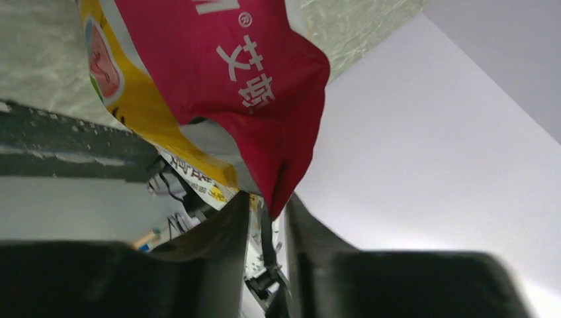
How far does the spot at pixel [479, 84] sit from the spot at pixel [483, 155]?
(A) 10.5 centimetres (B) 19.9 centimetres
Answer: B
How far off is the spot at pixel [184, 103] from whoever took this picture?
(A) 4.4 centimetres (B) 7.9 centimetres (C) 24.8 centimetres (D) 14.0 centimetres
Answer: D
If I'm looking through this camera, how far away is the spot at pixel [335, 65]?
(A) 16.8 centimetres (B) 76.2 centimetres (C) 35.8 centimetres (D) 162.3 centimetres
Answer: B
